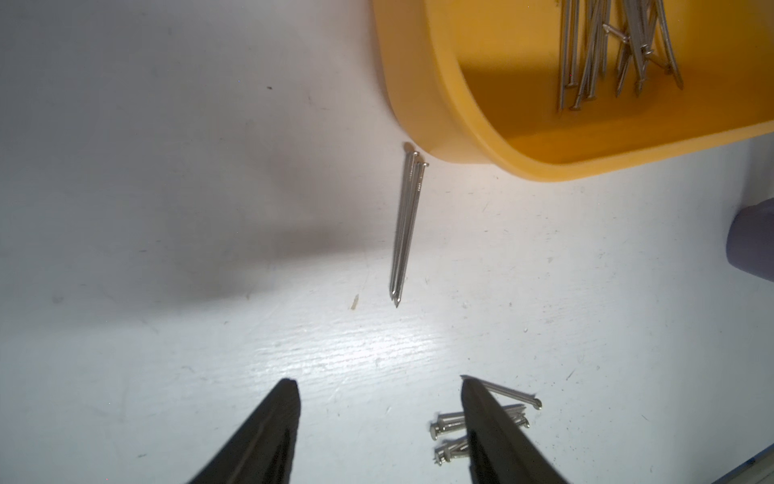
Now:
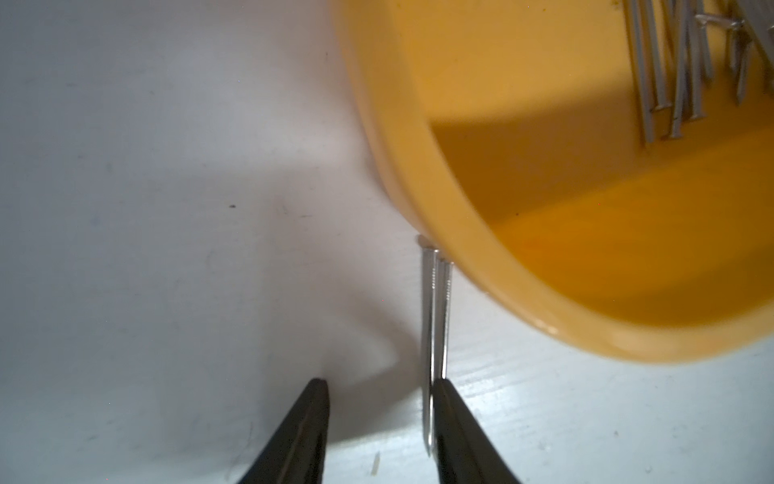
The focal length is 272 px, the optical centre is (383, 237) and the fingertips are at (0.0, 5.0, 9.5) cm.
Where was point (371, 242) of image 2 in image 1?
[371, 139]
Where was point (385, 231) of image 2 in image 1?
[381, 133]
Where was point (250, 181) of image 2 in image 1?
[286, 71]
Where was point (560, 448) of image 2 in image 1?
[475, 309]
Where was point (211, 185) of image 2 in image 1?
[256, 68]
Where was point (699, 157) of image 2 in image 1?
[588, 125]
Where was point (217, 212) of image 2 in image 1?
[258, 90]
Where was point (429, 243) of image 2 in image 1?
[412, 148]
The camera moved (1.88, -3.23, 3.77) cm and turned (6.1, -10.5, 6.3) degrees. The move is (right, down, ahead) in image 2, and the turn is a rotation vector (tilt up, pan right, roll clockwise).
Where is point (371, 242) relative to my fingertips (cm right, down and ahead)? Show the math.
Match in image 1: (371, 139)
Lens distortion: small, but non-square pixels can throw off triangulation
Estimated depth ~ 9.8 cm
Right of the camera = (x - centre x) * depth / focal length = (371 - 383) * 9.8 / 272 = -0.4 cm
Down from the camera = (y - centre y) * depth / focal length = (242 - 237) * 9.8 / 272 = 0.2 cm
Offset = (right, down, depth) - fingertips = (-0.4, 0.2, 9.8) - (0.0, 5.0, 9.5) = (-0.4, -4.8, 0.3) cm
Between the fingers? no
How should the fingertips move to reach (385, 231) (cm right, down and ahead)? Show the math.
Match in image 1: (381, 133)
Lens distortion: small, but non-square pixels can throw off triangulation
Estimated depth ~ 9.9 cm
Right of the camera = (x - centre x) * depth / focal length = (385 - 383) * 9.9 / 272 = 0.1 cm
Down from the camera = (y - centre y) * depth / focal length = (231 - 237) * 9.9 / 272 = -0.2 cm
Offset = (right, down, depth) - fingertips = (0.1, -0.2, 9.9) - (0.0, 5.0, 9.5) = (0.1, -5.2, 0.4) cm
Between the fingers? no
